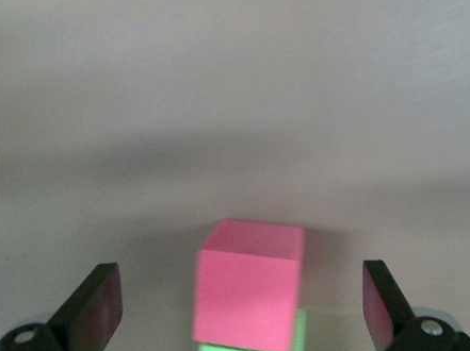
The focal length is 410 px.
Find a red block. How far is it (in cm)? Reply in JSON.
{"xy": [248, 283], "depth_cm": 24.2}
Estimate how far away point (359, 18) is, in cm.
28.2
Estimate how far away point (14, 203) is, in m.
0.33
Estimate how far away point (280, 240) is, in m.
0.27
